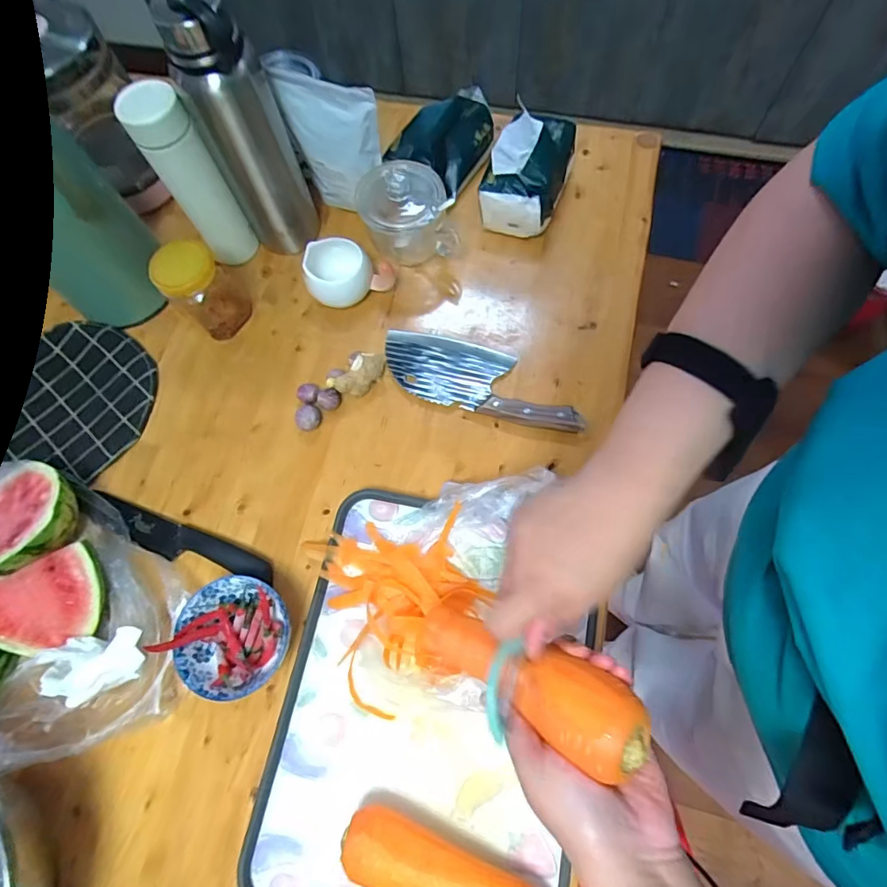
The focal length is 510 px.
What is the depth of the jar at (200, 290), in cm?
60.8
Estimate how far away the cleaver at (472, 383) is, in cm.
60.6
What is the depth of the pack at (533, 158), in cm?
64.4
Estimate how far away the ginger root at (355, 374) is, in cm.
60.4
